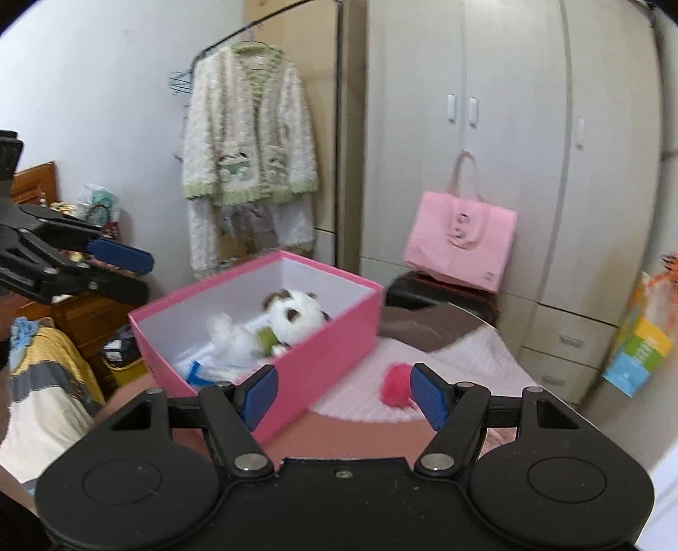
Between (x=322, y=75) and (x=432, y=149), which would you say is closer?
(x=432, y=149)

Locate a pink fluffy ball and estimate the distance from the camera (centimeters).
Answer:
[395,385], 37.0 centimeters

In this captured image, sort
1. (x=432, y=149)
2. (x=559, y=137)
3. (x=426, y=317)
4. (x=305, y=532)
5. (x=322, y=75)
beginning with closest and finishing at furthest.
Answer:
1. (x=305, y=532)
2. (x=426, y=317)
3. (x=559, y=137)
4. (x=432, y=149)
5. (x=322, y=75)

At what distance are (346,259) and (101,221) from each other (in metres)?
1.171

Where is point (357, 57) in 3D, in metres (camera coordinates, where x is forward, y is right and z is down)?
(1.054, 0.060, -1.035)

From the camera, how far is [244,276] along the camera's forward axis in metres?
0.479

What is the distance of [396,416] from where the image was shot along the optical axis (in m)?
0.365

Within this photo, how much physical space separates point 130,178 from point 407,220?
131.7 cm

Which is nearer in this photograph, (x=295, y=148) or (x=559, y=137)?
(x=559, y=137)

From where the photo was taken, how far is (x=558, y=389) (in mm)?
1007

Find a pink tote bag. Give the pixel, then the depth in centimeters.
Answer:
[459, 239], 89.8 centimeters

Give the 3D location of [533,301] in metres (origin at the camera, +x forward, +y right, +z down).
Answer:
(0.948, 0.656, 0.004)

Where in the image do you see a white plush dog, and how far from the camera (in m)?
(292, 315), 0.404 m

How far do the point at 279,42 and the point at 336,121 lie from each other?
79.2cm

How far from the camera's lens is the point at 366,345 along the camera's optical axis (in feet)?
1.471

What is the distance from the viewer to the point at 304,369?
0.332m

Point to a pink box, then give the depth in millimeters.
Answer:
[322,360], 358 millimeters

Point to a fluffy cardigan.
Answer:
[249,126]

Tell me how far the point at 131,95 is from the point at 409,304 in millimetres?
1577

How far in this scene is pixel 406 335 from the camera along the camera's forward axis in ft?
1.821

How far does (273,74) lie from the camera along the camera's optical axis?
3.186ft

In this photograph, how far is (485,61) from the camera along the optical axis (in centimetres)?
69.8
